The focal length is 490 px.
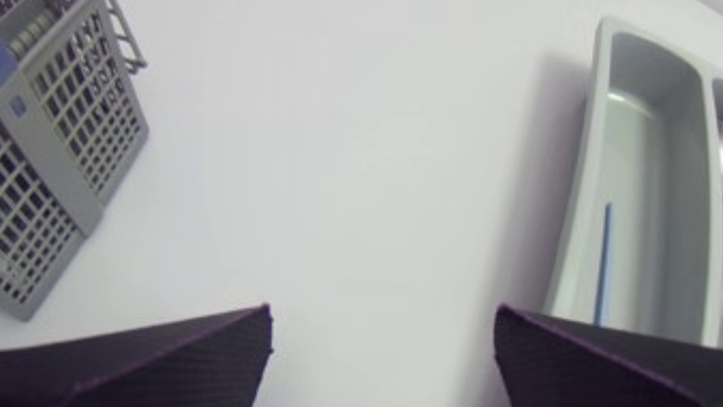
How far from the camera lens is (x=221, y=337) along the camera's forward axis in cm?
8.5

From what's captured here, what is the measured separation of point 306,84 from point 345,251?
0.126m

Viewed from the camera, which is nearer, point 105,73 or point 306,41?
point 105,73

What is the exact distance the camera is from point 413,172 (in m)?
0.285

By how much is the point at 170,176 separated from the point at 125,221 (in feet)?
0.126

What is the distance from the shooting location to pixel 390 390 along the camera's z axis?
0.218 m

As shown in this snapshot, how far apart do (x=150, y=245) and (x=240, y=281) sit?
0.187 feet

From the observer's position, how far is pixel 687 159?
0.863 ft

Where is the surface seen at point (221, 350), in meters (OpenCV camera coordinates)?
(-0.026, 0.027, 0.084)

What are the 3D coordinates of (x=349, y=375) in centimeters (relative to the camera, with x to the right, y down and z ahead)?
(-0.6, 8.1, 22.1)

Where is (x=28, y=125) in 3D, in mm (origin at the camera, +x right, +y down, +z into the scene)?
(-142, -32, 170)

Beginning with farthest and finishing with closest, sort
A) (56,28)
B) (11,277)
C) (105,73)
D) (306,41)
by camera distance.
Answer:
(306,41), (105,73), (11,277), (56,28)

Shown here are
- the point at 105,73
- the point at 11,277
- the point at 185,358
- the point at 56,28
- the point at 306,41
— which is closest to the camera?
the point at 185,358

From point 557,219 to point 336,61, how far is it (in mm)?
183

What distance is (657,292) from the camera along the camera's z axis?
24.2 centimetres

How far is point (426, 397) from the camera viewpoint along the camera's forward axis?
0.710 feet

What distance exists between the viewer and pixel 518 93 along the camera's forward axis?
327 mm

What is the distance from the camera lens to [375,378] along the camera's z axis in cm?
22.1

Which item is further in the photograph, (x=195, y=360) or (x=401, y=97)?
(x=401, y=97)

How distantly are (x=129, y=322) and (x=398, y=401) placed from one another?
14.1cm

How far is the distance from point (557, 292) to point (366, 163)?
0.136m

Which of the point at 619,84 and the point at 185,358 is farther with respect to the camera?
the point at 619,84

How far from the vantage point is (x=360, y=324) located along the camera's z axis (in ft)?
0.770
